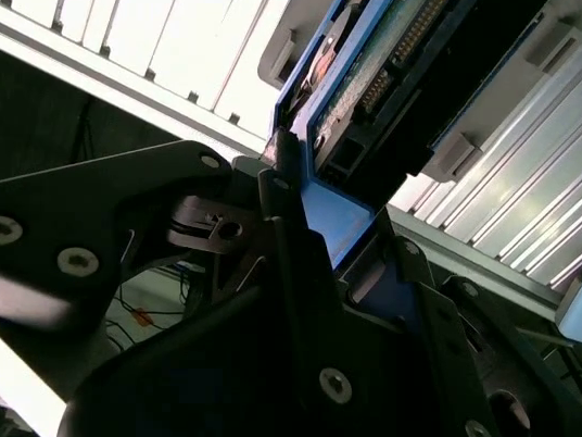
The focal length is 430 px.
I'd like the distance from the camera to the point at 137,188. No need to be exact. Roughly 9 cm.
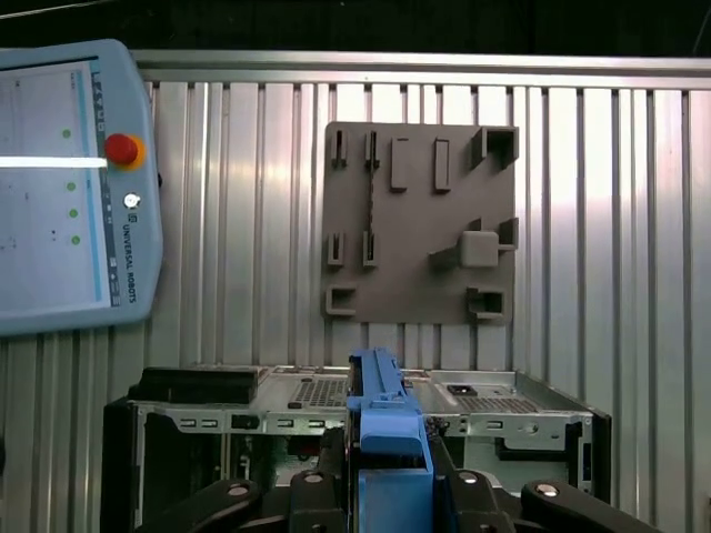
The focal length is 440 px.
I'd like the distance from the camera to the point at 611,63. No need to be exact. Roughly 49 cm.
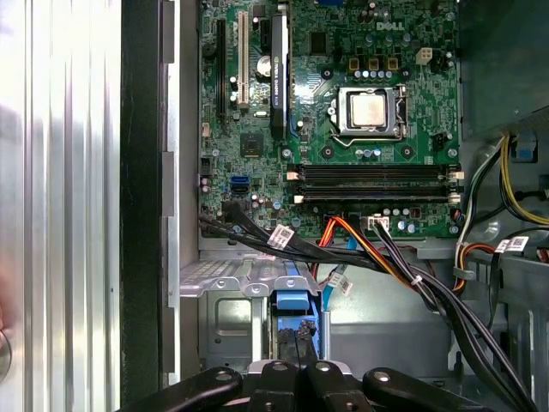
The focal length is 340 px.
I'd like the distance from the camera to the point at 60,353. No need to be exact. Roughly 33 cm.
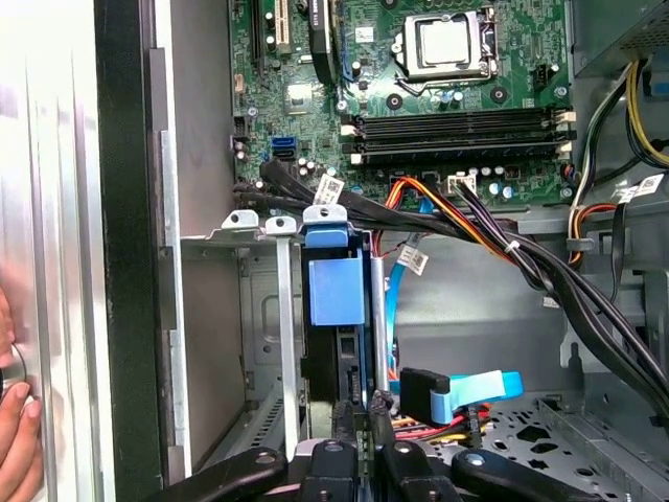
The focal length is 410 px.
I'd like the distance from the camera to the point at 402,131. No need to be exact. Roughly 29 cm.
